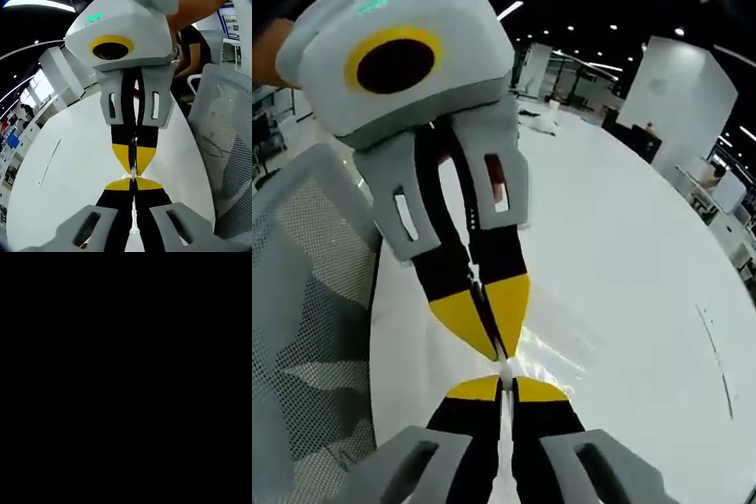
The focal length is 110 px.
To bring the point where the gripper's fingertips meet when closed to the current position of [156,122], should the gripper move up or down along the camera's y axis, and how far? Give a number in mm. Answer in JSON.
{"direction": "up", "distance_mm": 54}

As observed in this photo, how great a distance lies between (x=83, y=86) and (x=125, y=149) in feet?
17.109

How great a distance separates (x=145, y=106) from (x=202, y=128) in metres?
0.213

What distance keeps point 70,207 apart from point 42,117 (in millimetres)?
3336

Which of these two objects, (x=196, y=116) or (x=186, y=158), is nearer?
(x=186, y=158)

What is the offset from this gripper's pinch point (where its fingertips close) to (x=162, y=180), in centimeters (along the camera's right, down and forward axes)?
(7.0, 6.1, 7.8)

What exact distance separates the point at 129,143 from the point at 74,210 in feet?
0.878

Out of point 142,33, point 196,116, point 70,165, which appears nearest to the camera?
point 142,33

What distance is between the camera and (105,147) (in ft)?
1.133

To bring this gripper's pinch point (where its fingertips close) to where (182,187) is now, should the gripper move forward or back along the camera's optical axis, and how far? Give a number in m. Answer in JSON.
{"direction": "forward", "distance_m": 0.047}

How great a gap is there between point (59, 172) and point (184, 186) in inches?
16.22

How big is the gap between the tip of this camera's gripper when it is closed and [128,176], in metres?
0.134

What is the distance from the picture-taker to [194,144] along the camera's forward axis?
0.225 metres

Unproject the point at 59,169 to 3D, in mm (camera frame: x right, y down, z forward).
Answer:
(-263, 171, 356)

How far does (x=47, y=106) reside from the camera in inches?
97.59

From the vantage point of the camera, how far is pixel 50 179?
335 mm

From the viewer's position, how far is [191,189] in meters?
0.158

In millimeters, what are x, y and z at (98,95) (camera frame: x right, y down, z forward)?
(-200, -217, 766)

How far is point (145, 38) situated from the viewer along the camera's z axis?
0.051m

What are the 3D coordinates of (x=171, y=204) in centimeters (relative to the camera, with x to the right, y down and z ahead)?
(2.9, 5.2, 5.5)

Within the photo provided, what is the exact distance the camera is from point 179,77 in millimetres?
743

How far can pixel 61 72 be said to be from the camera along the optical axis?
3.396m

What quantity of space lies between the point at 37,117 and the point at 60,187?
288.5 centimetres

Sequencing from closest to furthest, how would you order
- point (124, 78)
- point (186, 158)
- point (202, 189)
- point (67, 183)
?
point (124, 78) → point (202, 189) → point (186, 158) → point (67, 183)

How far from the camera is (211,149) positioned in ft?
0.624

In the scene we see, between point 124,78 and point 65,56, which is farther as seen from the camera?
point 65,56

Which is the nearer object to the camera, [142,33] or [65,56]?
[142,33]
